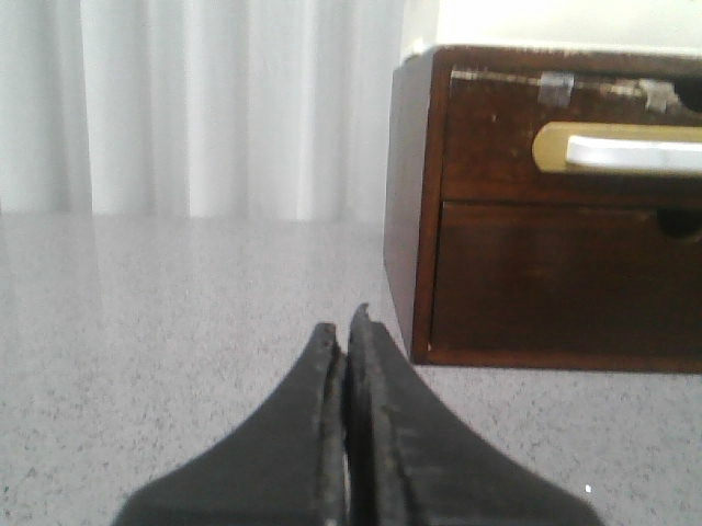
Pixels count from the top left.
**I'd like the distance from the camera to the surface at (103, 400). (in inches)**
12.7 inches from the camera.

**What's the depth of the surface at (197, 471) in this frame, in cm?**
Looks like 6.4 centimetres.

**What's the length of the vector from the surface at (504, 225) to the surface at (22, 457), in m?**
Roughly 0.301 metres in a straight line.

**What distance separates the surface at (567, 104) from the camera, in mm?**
About 332 millimetres.

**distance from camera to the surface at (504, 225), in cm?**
Its depth is about 35.2 centimetres.

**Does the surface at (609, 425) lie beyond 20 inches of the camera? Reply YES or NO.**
NO

